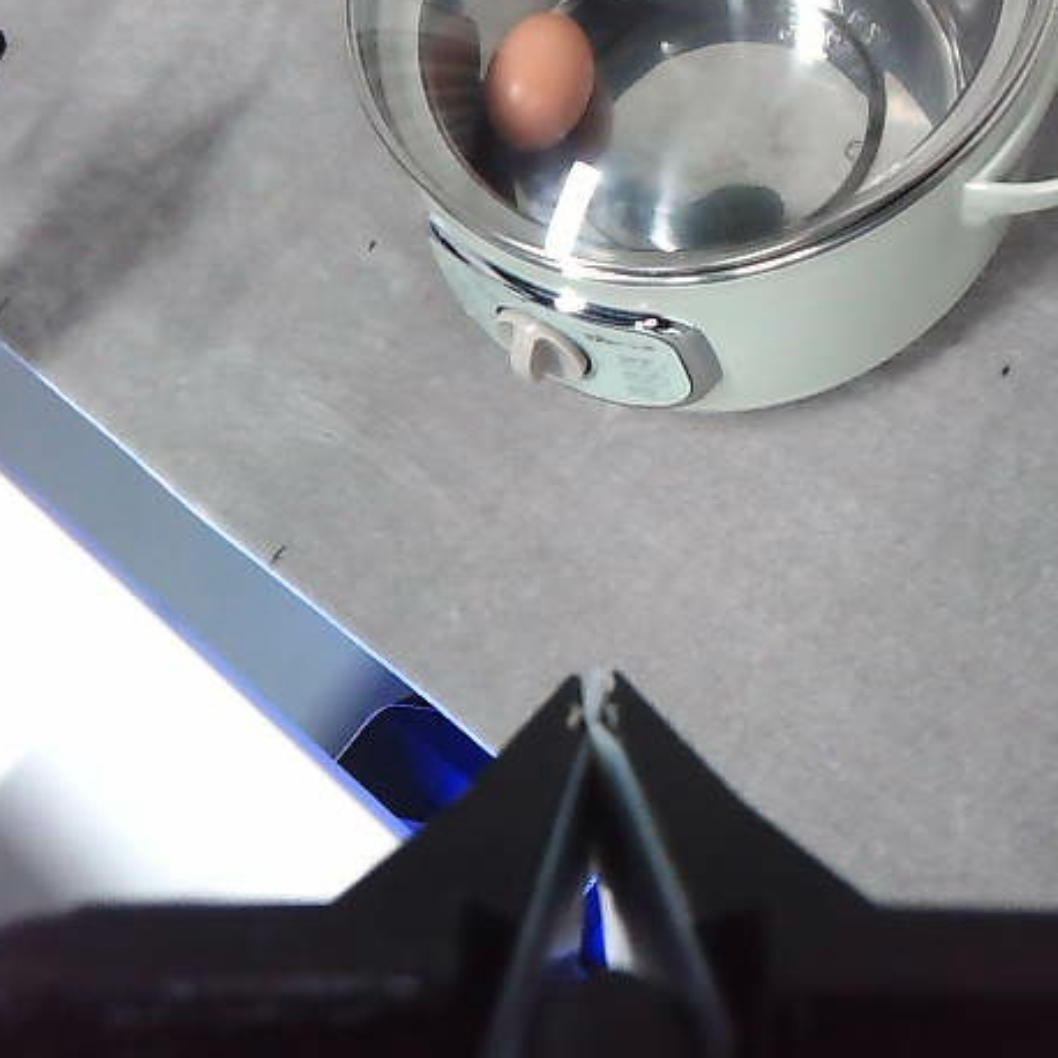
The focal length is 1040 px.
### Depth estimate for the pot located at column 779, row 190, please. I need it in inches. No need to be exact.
17 inches.

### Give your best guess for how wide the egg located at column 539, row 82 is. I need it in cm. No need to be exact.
5 centimeters.

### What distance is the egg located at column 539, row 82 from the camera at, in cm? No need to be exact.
43 centimeters.

